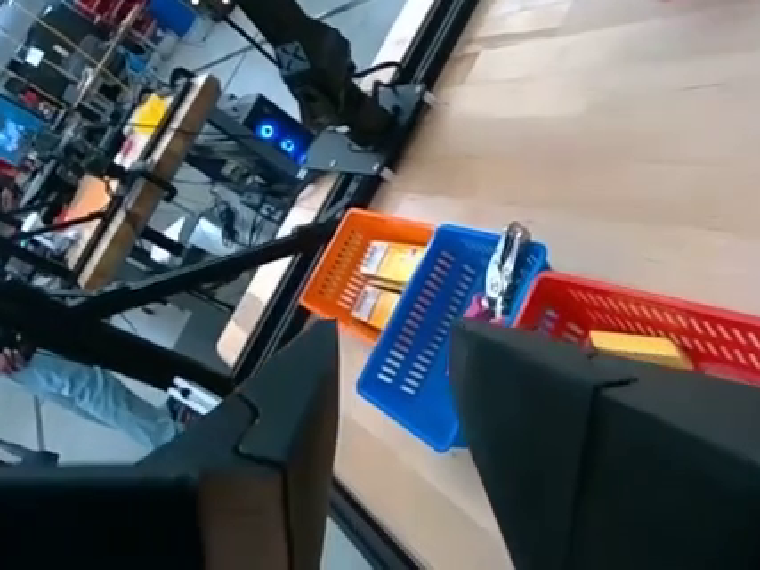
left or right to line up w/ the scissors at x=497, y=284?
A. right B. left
A
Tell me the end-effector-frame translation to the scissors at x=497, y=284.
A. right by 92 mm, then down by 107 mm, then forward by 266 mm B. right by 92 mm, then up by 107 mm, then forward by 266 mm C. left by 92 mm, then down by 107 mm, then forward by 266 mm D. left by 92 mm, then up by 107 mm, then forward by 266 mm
A
